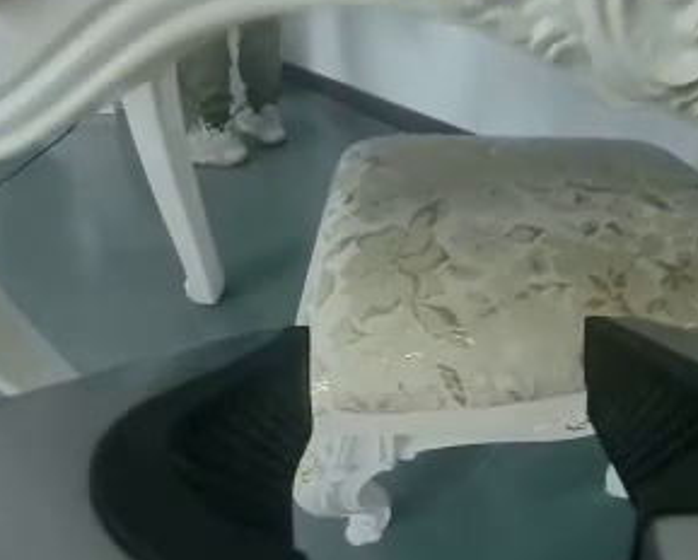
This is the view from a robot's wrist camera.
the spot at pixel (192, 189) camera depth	57 cm.
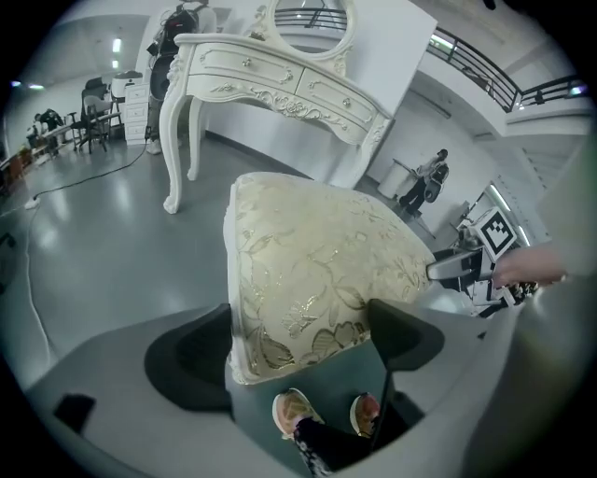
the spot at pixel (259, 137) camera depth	139 cm.
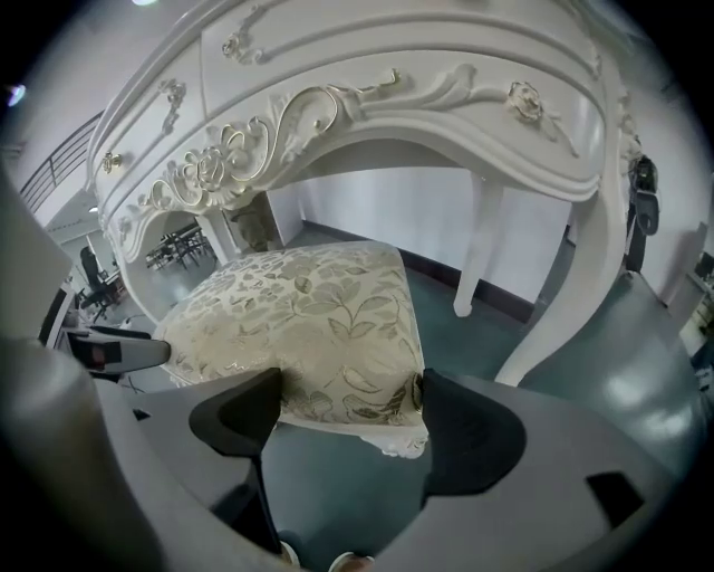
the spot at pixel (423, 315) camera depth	69 cm.
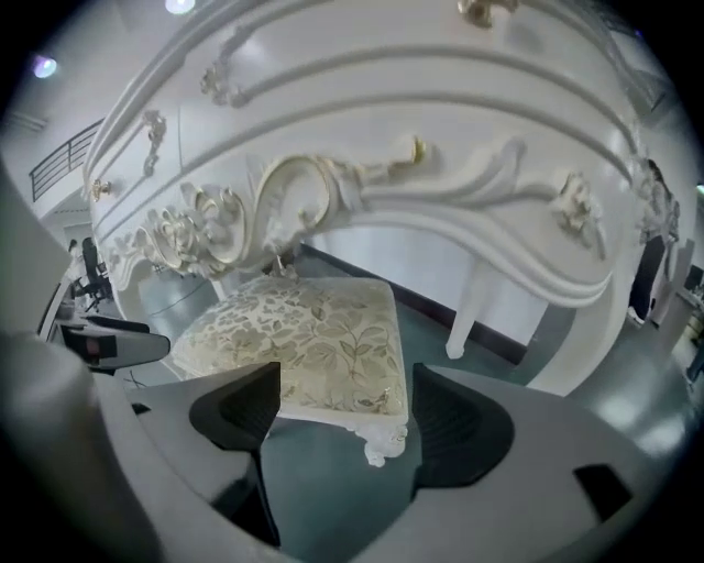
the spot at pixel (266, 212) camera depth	9 cm.
